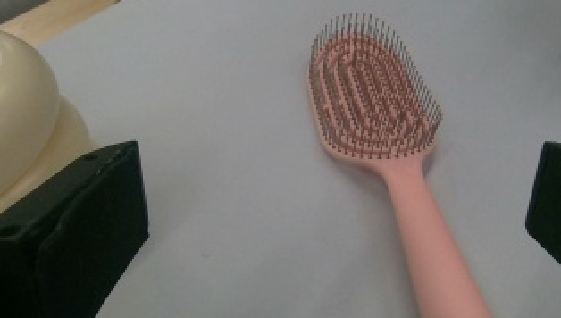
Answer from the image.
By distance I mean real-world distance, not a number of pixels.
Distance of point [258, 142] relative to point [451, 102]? Around 13.7cm.
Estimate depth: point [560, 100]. Around 26.0cm.
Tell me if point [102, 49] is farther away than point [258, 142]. Yes.
